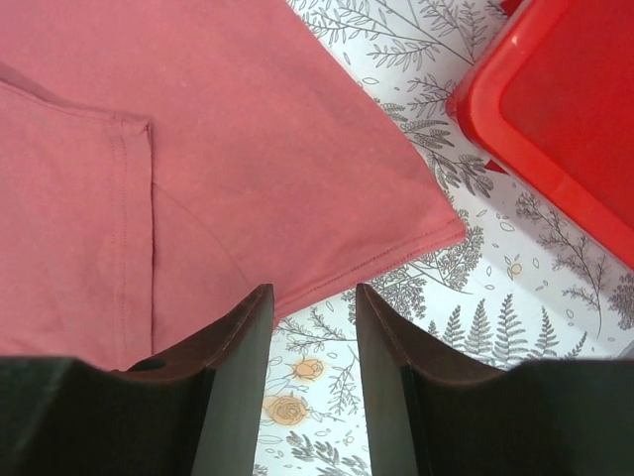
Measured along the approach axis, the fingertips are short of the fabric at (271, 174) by 4.0 inches.
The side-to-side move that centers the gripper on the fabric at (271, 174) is 1.0 inches left.
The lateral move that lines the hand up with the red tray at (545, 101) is 5.4 inches right.
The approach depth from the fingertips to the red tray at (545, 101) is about 5.1 inches.
